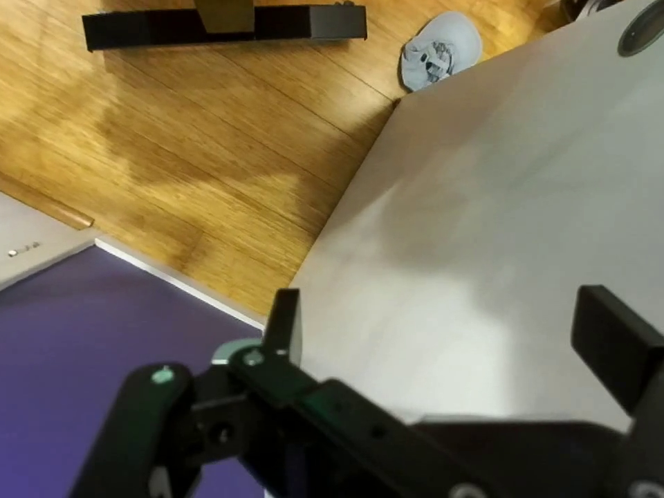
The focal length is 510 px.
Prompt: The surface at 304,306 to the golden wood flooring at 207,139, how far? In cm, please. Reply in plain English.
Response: Looks like 47.9 cm.

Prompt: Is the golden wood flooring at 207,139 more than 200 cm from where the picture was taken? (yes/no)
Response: no

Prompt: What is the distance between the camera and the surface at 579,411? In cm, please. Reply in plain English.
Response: 31.1 cm, roughly.

